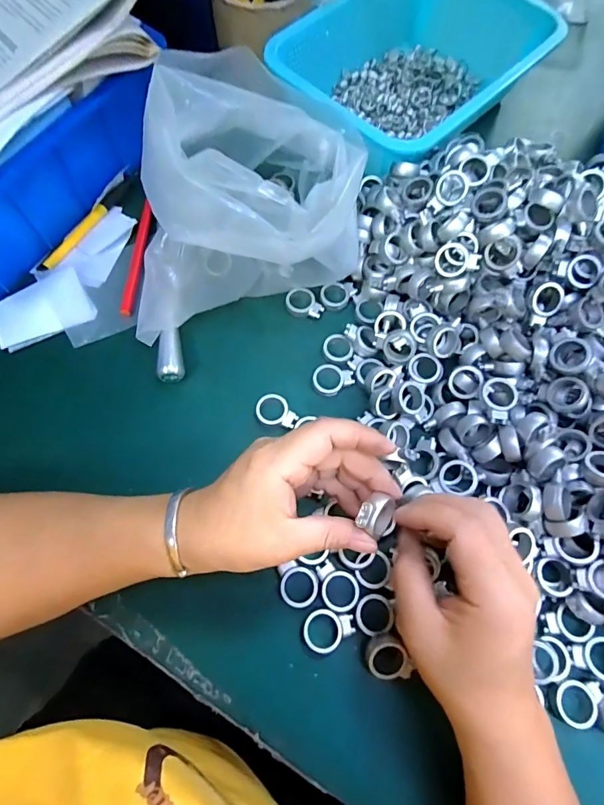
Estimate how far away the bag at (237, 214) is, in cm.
31.0
